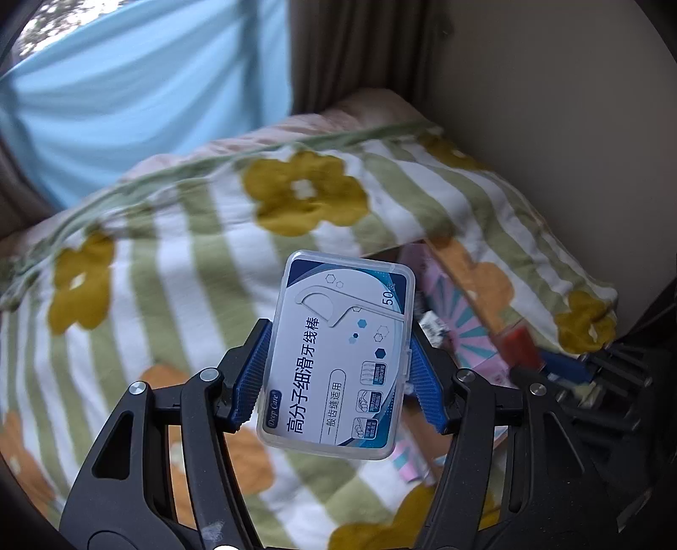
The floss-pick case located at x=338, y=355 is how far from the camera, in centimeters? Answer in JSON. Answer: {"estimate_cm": 9.2}
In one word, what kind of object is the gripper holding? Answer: Case
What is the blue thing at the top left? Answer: It is a light blue piece of fabric hanging in front of the window.
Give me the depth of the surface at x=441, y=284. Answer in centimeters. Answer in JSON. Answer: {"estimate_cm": 37.7}
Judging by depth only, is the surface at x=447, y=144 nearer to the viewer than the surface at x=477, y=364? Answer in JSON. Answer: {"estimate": false}
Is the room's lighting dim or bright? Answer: Dim
